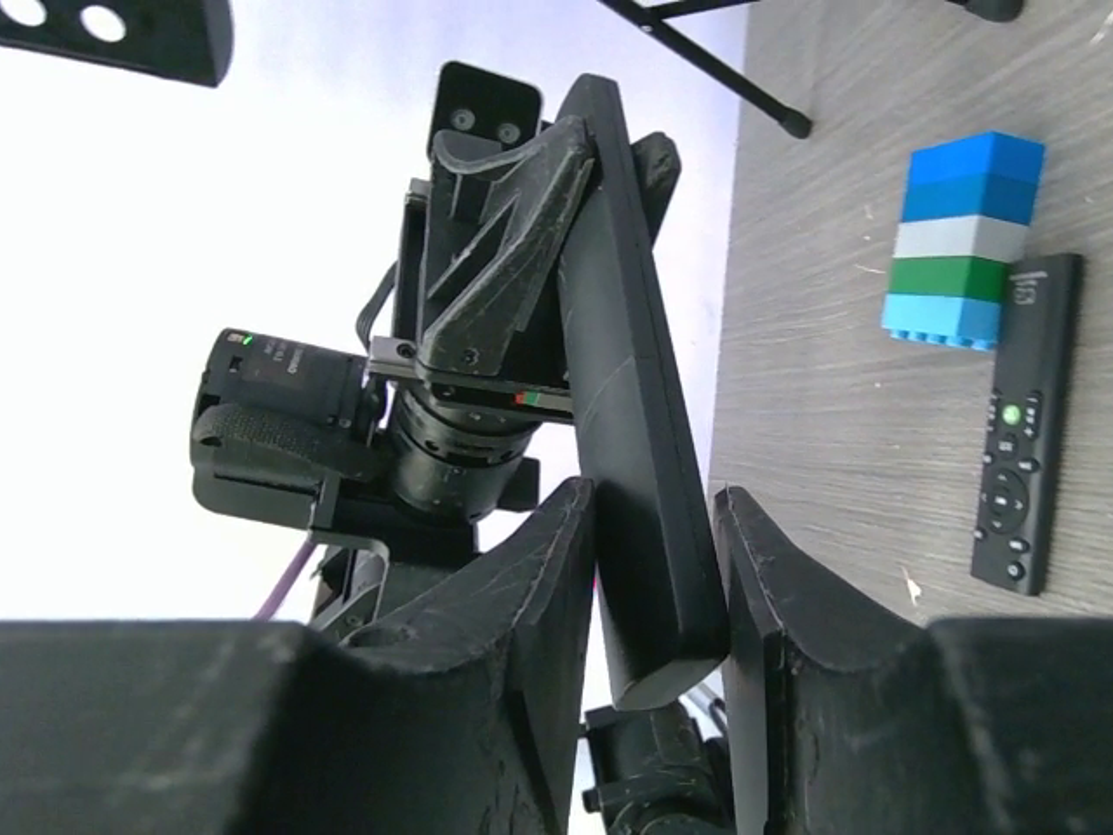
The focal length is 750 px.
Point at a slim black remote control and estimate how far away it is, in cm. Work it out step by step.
Location: (1042, 294)
Edges: (1005, 589), (1045, 257)
Span in the image = √((1045 − 1005)² + (589 − 257)²) = 334 px
Actual span ≈ 14.8 cm
Distance = focal length × actual span ÷ span in the image = 750 × 14.8 ÷ 334 = 33.2 cm
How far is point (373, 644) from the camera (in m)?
0.07
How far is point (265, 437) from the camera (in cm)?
27.7
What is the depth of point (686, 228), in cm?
80.8
